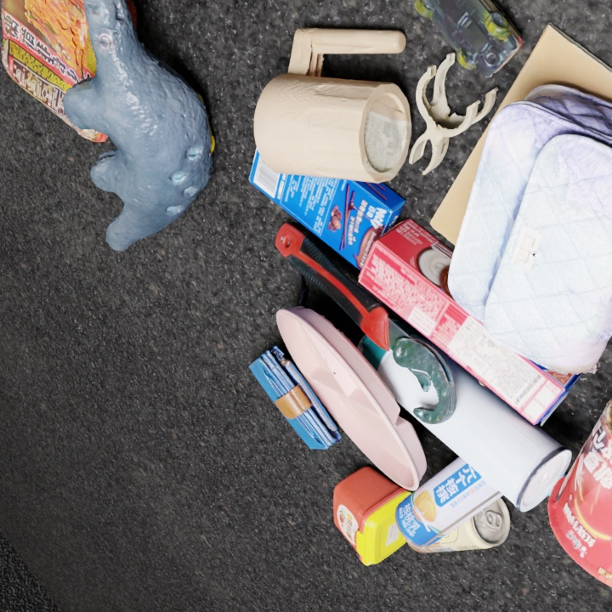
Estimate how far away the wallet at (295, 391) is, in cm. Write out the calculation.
Endpoints: (262, 353), (329, 447)
Actual size ~ 13.7 cm
Size in the image = sqrt((329 - 262)**2 + (447 - 353)**2) = 115 px
Focal length ~ 780 px
Distance from the camera = focal length * actual size / size in the image = 780 * 13.7 / 115 = 92.9 cm
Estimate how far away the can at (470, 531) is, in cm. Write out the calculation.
Endpoints: (415, 550), (507, 508)
Actual size ~ 11.0 cm
Size in the image = sqrt((507 - 415)**2 + (550 - 508)**2) = 101 px
Distance from the camera = focal length * actual size / size in the image = 780 * 11.0 / 101 = 85.0 cm
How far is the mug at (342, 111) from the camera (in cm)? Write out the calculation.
Endpoints: (254, 114), (411, 114)
Actual size ~ 12.9 cm
Size in the image = 411 - 254 = 157 px
Distance from the camera = focal length * actual size / size in the image = 780 * 12.9 / 157 = 64.1 cm
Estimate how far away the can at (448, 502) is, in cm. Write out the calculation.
Endpoints: (400, 530), (481, 476)
Actual size ~ 9.6 cm
Size in the image = sqrt((481 - 400)**2 + (530 - 476)**2) = 97 px
Distance from the camera = focal length * actual size / size in the image = 780 * 9.6 / 97 = 77.2 cm
